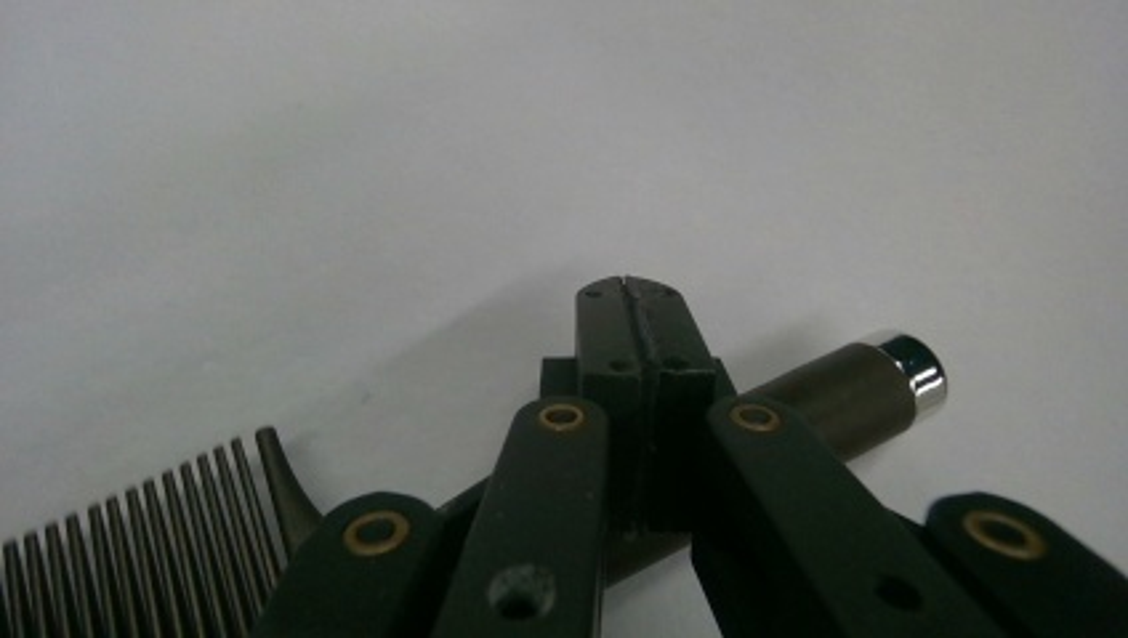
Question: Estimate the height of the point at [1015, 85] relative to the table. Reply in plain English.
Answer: Measured up from the table, the point at [1015, 85] is at 0.0 centimetres.

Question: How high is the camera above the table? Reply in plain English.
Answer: The lens's height over the table is 11.1 centimetres.

